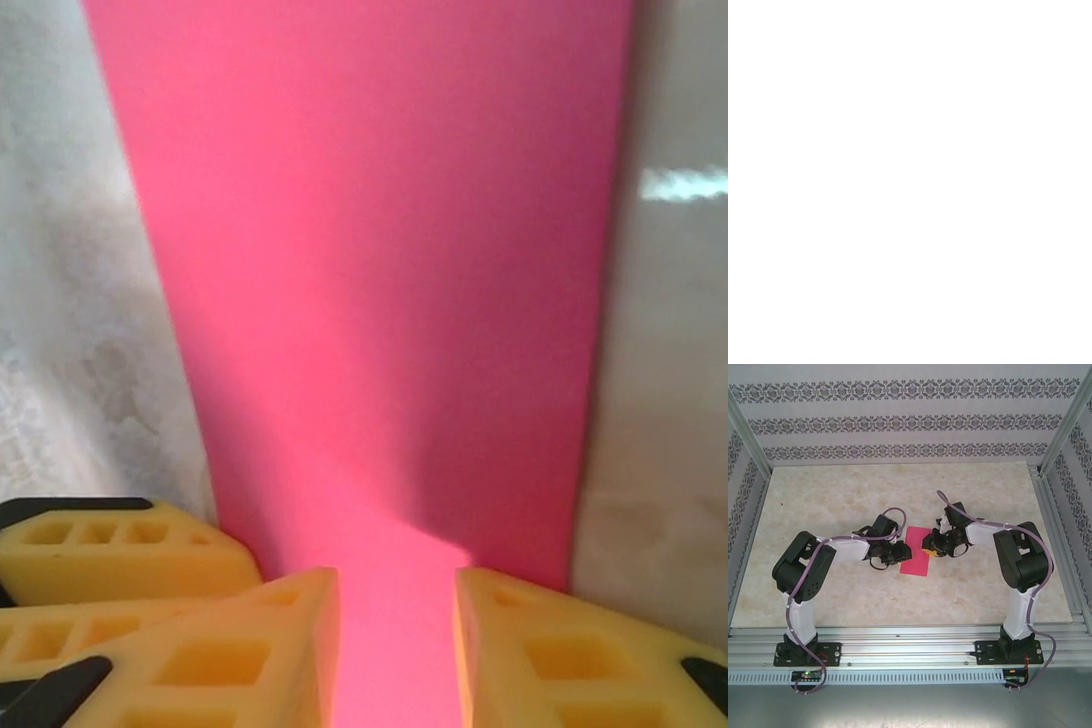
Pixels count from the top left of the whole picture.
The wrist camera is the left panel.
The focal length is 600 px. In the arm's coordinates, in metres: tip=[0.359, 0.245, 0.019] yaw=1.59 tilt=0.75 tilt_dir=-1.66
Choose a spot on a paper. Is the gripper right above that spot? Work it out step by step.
Paper: at (381, 258)
Where the gripper would land: (430, 571)
Error right in the picture ≈ -0.011 m
Error up in the picture ≈ 0.050 m
Picture right, in the arm's axes = (cos(yaw), sin(yaw)) = (cos(1.59), sin(1.59)) = (-0.019, 1.000)
Picture up, in the arm's axes = (-sin(yaw), cos(yaw)) = (-1.000, -0.019)
Move = error right × picture right + error up × picture up = -0.011 × (-0.019, 1.000) + 0.050 × (-1.000, -0.019) = (-0.050, -0.012) m
New position = tip + move = (0.359, 0.245) + (-0.050, -0.012) = (0.309, 0.233) m
Length of the move = √((-0.050)² + (-0.012)²) = 0.051 m
Lined up (within 0.02 m)? 0.051 ≥ 0.02, so no
